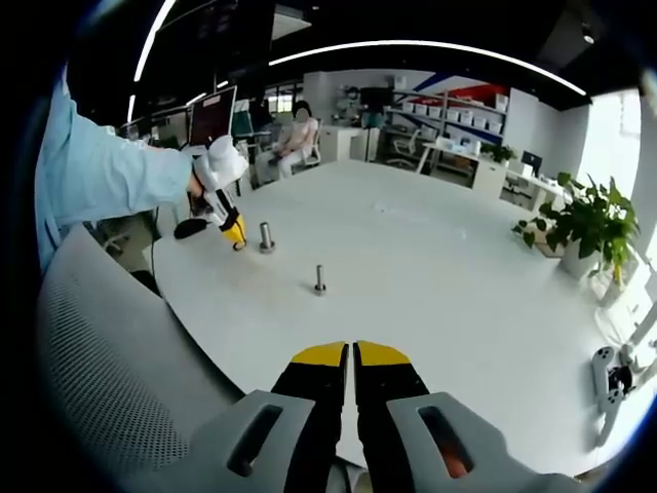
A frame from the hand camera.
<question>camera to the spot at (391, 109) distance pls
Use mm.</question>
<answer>4643mm or so.</answer>
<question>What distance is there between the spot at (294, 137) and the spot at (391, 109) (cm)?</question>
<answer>Roughly 364.8cm in a straight line.</answer>
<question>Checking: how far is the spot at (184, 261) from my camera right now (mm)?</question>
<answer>I'd say 414mm.</answer>
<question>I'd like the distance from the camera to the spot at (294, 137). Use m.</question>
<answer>It's about 2.329m away.</answer>
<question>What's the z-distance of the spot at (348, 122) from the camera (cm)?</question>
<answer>I'd say 450.5cm.</answer>
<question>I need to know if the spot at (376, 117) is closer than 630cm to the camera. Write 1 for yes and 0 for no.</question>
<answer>1</answer>
